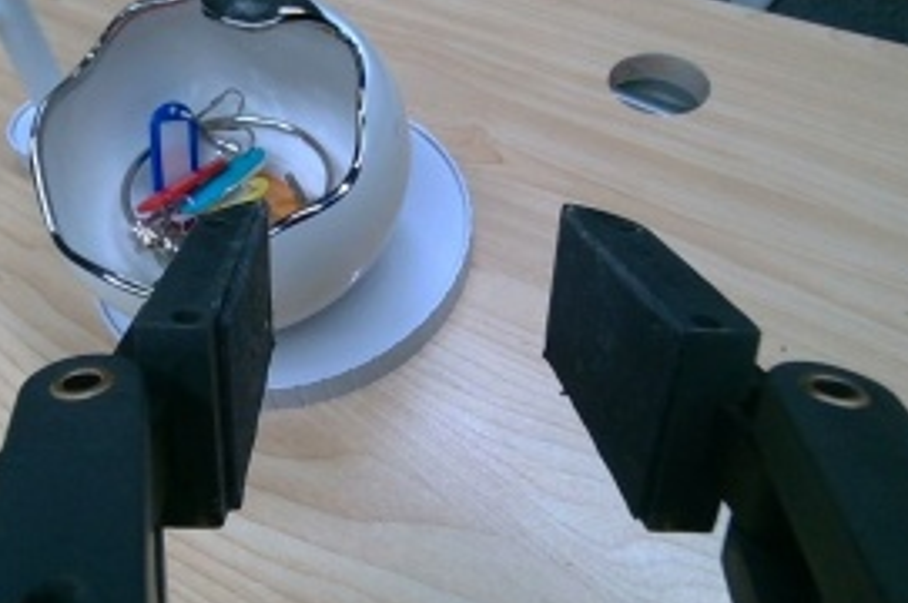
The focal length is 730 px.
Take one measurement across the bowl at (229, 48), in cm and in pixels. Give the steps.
True size ≈ 13.6 cm
Opposite edges: (31, 131), (405, 164)
Size in the image = √((405 − 31)² + (164 − 131)²) = 375 px
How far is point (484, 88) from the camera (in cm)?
38.5
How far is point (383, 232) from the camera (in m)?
0.251
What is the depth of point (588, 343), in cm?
9.5
